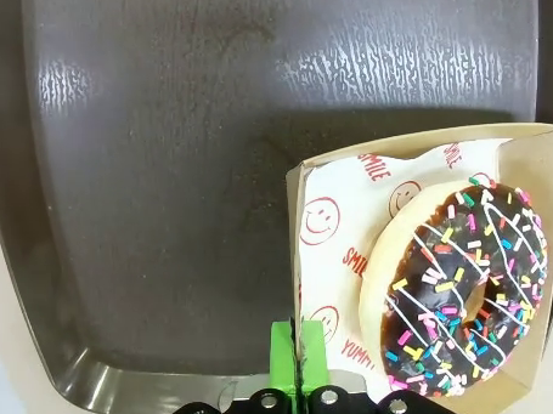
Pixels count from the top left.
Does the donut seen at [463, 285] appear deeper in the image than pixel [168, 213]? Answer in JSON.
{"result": false}
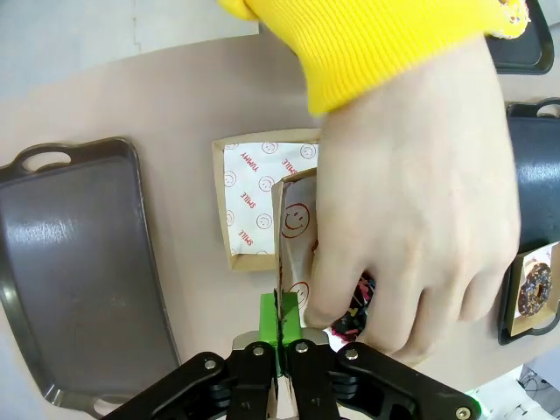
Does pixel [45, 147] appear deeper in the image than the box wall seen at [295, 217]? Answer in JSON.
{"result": true}
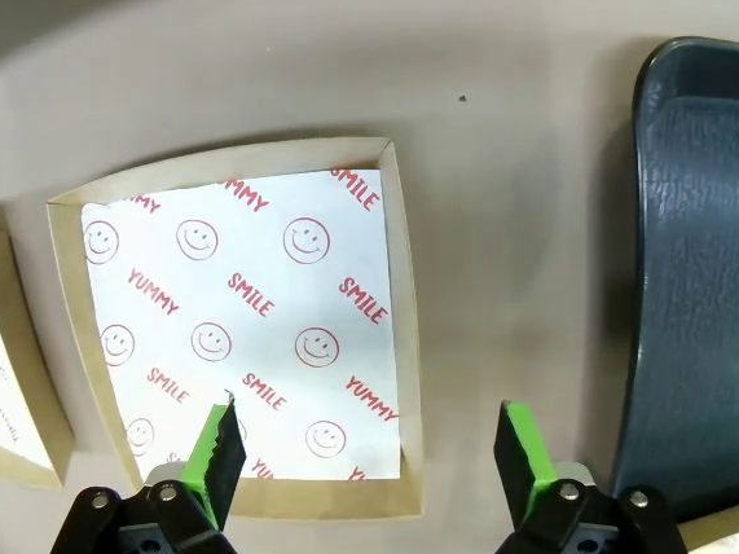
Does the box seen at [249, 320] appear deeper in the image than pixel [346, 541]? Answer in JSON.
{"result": false}
